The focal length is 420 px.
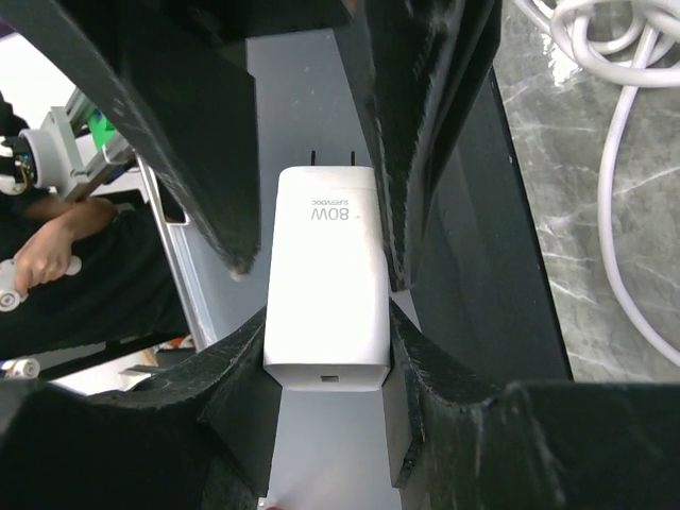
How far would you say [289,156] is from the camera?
0.441 metres

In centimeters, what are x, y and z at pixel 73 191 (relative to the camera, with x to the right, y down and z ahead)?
(-56.0, -12.4, 84.5)

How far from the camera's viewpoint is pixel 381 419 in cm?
44.1

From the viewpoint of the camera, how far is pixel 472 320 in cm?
34.1

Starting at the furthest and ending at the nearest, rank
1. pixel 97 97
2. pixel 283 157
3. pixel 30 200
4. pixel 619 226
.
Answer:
pixel 30 200 → pixel 283 157 → pixel 619 226 → pixel 97 97

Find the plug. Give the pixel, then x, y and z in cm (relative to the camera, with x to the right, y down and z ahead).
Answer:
[325, 255], at (-0.6, 0.1, 10.7)

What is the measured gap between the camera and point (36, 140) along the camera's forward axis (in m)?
0.779

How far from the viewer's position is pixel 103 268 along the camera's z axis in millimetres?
805

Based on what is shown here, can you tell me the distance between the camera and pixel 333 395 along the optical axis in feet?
1.605

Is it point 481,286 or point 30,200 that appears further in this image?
point 30,200

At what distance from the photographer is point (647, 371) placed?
10.56 inches

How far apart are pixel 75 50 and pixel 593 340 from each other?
12.55 inches

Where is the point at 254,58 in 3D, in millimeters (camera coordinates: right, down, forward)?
(-99, -205, 441)

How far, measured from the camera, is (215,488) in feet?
0.239

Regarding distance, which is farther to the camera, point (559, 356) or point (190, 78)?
point (559, 356)

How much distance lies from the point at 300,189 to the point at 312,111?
313 mm

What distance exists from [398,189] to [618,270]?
0.237 meters

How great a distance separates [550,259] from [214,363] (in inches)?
10.55
